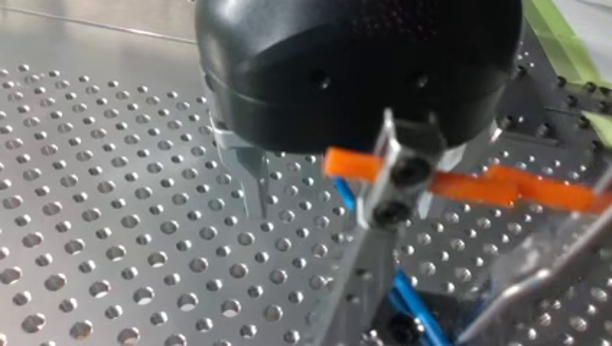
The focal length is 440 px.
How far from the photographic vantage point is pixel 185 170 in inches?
10.23

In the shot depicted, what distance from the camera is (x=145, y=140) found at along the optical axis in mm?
270

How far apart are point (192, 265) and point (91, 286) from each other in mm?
46

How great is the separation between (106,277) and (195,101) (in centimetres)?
14.1

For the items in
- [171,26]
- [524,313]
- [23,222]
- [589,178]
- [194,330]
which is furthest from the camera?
[171,26]

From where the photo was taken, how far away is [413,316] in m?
0.080

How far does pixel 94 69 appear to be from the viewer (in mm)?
309

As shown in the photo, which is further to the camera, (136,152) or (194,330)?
(136,152)

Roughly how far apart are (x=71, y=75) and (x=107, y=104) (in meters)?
0.040

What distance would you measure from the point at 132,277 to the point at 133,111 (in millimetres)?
122

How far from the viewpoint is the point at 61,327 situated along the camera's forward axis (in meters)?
0.188

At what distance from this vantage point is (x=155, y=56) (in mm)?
330

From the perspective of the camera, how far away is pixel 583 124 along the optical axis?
1.178 feet

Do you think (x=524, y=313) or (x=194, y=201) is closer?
(x=524, y=313)

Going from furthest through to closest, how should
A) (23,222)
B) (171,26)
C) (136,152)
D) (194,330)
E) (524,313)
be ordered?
(171,26) → (136,152) → (23,222) → (194,330) → (524,313)

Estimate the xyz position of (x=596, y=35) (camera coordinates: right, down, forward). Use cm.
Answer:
(32.2, -17.1, 49.4)

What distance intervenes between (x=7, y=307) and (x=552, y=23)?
21.91 inches

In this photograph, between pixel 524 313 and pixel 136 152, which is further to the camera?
pixel 136 152

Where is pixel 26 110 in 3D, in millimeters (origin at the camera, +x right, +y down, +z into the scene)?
(-178, -48, 275)

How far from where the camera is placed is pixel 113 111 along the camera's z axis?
285mm

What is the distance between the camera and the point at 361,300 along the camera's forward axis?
6.6cm

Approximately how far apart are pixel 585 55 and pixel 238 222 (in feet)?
1.362

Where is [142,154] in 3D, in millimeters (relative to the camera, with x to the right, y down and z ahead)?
(-102, -19, 266)
